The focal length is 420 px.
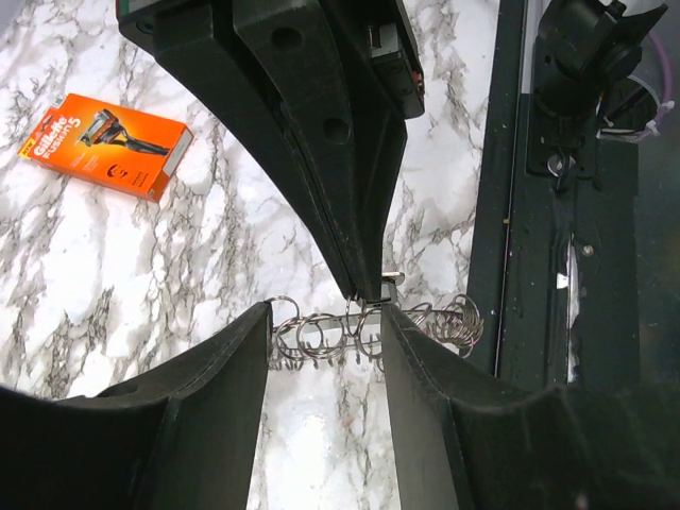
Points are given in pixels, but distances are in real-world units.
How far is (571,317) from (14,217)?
25.13 inches

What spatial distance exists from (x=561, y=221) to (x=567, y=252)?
0.113 feet

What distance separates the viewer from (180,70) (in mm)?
115

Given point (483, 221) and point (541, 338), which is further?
point (483, 221)

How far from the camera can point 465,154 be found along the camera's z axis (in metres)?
0.473

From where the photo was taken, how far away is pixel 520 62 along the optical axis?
51.3 centimetres

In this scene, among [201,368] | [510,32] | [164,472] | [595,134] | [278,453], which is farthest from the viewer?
[510,32]

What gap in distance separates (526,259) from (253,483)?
343 millimetres

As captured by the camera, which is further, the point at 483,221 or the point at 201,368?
the point at 483,221

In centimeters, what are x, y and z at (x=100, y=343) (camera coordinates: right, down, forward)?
(-25.6, 8.8, 43.6)

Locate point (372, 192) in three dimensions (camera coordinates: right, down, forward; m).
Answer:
(0.012, -0.028, 0.171)

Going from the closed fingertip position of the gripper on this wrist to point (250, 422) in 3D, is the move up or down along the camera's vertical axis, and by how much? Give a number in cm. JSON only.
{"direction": "down", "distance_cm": 2.7}

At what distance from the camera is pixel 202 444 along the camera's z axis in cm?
7.8

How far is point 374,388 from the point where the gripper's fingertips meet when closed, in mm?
270

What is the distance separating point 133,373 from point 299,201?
1.182 feet

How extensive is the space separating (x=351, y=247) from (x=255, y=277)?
30.0cm

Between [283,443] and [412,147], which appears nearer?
[283,443]

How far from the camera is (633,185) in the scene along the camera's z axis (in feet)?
1.438

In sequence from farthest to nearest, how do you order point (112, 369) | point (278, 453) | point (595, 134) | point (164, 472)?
point (595, 134) > point (112, 369) > point (278, 453) > point (164, 472)

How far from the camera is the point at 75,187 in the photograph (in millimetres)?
508

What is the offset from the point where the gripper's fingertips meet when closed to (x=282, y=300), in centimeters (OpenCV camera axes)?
(-5.7, 2.3, 28.5)

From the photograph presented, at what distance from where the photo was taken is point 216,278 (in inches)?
17.68

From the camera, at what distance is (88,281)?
0.463m

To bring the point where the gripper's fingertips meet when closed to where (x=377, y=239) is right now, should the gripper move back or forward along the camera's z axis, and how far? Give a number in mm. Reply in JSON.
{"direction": "forward", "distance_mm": 32}

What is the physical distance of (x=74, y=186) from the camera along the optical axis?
20.03 inches

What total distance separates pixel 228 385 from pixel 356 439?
0.321 meters

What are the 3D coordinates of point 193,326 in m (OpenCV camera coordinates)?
(-0.155, 0.070, 0.433)
